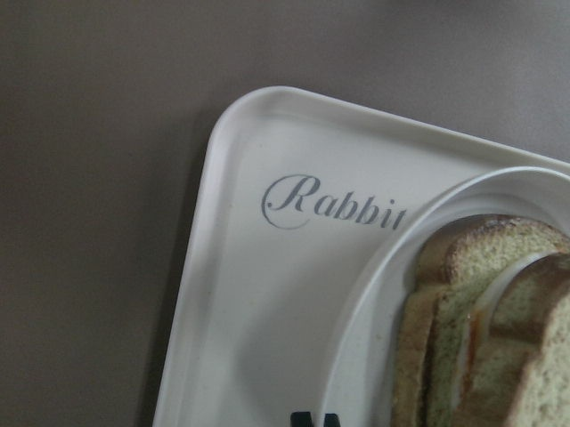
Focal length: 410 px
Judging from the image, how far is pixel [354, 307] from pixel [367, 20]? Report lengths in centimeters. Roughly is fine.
15 cm
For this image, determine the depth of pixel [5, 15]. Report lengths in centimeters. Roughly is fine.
It's about 17 cm away.
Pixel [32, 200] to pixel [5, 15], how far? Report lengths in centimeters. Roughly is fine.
Best guess: 8 cm.
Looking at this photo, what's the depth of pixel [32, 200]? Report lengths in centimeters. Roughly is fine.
Around 18 cm.
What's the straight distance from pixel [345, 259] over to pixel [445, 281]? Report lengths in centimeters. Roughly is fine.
Roughly 6 cm.
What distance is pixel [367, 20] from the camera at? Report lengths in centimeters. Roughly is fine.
I'd estimate 22 cm.
